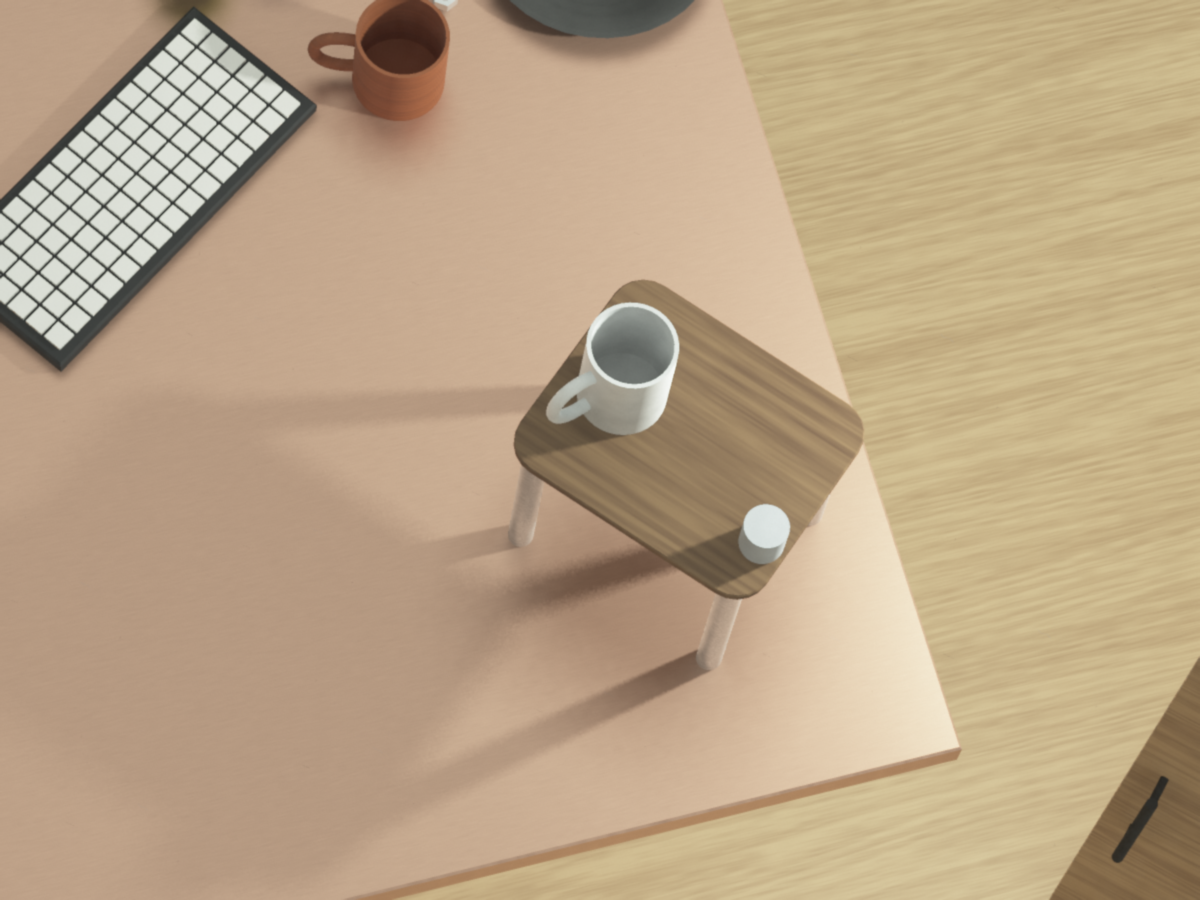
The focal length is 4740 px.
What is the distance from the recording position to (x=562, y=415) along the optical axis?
11.318 ft

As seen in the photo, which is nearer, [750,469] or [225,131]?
[750,469]

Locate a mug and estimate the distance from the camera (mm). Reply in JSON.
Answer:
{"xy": [622, 371], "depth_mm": 3501}

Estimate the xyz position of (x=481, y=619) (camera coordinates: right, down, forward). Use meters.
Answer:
(-0.091, 0.130, 3.623)

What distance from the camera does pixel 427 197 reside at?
374.8 centimetres

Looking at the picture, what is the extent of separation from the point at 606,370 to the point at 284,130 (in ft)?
1.32

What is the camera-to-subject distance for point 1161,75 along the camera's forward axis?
4.86 metres

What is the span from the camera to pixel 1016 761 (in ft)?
15.00

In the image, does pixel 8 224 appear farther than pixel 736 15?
No

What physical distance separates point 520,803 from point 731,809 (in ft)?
0.53

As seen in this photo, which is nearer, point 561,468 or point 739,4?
point 561,468

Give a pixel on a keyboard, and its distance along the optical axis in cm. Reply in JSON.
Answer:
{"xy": [137, 183], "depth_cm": 371.3}

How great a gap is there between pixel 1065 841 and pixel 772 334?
0.99 metres

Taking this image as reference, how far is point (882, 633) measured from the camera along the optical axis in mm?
3646

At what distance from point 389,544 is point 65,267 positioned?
33.5 centimetres

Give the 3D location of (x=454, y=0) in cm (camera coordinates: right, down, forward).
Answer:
(-11.7, -36.1, 380.2)

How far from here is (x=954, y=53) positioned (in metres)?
4.85

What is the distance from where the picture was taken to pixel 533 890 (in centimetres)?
448.4

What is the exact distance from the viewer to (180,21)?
3771 millimetres
